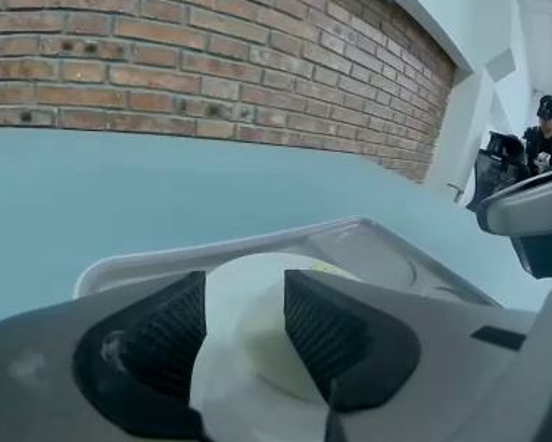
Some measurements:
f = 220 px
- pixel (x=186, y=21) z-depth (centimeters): 37.6
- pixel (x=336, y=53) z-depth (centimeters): 63.1
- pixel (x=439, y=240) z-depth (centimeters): 34.1
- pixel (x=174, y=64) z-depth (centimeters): 42.6
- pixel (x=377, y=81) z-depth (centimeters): 79.3
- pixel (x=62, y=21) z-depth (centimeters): 22.9
